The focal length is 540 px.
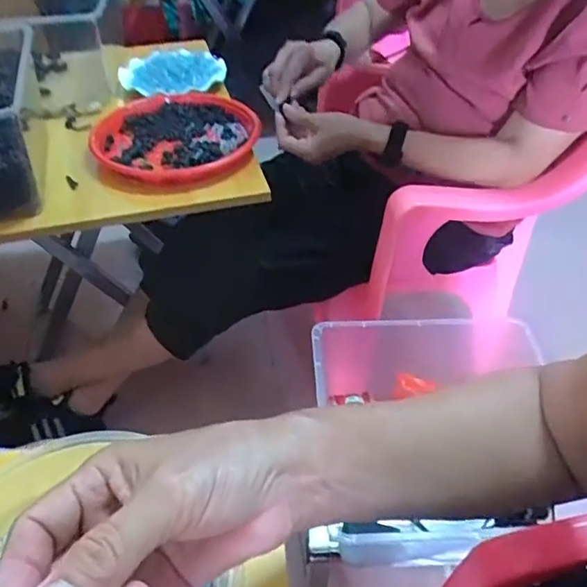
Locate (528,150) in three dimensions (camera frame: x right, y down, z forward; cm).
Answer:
(30.9, -18.9, 71.2)

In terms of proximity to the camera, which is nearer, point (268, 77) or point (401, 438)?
point (401, 438)

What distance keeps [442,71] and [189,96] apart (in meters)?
0.399

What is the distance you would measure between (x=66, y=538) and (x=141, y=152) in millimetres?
648

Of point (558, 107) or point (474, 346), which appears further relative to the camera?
point (474, 346)

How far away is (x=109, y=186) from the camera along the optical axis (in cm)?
74.5

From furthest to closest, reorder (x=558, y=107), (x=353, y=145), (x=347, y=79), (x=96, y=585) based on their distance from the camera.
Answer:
(x=347, y=79), (x=353, y=145), (x=558, y=107), (x=96, y=585)

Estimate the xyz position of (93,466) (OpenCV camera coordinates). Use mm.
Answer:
(-89, 77, 241)

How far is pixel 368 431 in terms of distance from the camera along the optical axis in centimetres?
29.0

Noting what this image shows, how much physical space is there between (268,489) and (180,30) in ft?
6.801

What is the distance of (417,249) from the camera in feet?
2.565

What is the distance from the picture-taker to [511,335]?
757mm

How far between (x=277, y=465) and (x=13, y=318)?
119.7 cm

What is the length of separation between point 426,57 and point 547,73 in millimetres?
180

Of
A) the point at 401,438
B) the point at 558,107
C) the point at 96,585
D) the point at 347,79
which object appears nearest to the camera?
the point at 96,585

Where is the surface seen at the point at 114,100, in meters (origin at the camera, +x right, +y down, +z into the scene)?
(-0.306, -0.328, 0.921)

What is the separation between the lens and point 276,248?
2.664 ft

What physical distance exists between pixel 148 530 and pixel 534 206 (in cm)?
65.9

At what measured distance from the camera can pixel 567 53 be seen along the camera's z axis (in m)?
0.645

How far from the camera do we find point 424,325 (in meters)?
0.745

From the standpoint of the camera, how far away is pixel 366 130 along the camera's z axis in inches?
28.76

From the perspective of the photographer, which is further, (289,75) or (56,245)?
(56,245)

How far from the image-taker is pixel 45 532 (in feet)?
0.728
